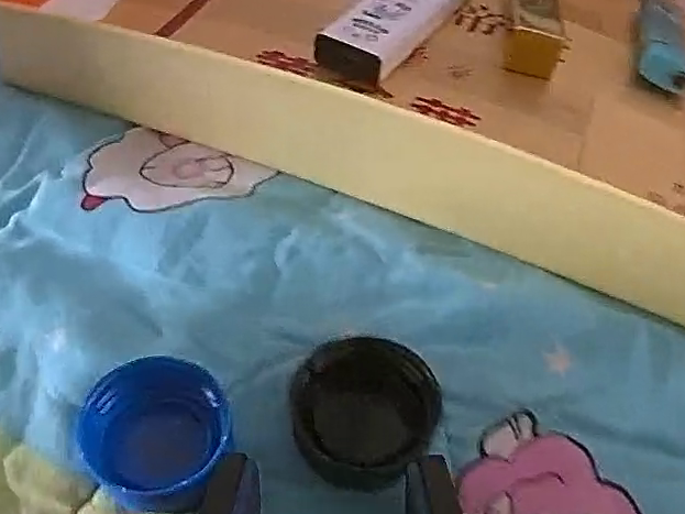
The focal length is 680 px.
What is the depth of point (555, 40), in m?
0.210
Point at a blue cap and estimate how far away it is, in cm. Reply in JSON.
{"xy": [151, 430], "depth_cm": 13.6}
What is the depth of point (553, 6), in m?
0.222
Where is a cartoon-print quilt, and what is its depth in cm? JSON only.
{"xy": [670, 480], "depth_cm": 13.7}
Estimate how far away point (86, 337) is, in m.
0.149
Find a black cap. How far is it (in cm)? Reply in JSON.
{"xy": [364, 406], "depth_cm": 13.9}
